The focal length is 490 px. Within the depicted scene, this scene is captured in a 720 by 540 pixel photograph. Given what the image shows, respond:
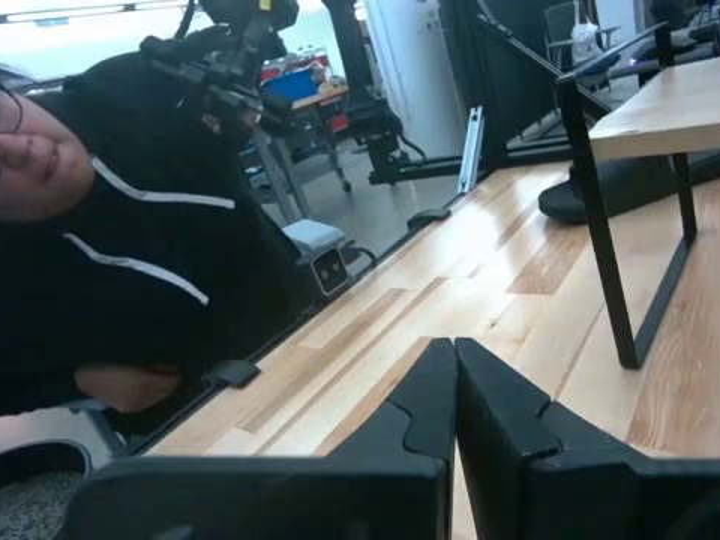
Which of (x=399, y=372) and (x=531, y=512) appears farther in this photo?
(x=399, y=372)

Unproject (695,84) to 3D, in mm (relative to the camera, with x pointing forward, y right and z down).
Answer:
(272, 201, -111)

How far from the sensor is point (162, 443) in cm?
38.3

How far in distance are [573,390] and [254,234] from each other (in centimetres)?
38.4

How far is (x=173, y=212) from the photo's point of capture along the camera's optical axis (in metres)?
0.516

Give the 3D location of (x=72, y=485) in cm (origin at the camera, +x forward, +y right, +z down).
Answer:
(22.4, -12.4, 9.4)

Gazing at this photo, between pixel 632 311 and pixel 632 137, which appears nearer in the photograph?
pixel 632 137

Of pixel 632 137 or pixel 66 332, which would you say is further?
pixel 66 332

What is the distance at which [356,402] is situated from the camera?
1.144ft

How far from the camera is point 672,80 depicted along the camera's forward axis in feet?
1.009

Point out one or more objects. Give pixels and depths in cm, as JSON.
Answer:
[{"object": "person", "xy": [75, 257], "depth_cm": 47.4}]

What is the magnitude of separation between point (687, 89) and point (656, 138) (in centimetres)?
9.5

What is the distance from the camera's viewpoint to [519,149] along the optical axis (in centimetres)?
79.8

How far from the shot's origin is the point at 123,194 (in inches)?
19.45

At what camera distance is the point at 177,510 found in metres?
0.038

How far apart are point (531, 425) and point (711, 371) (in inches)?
10.60

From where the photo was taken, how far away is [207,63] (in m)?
0.491

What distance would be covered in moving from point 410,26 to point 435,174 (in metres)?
3.522
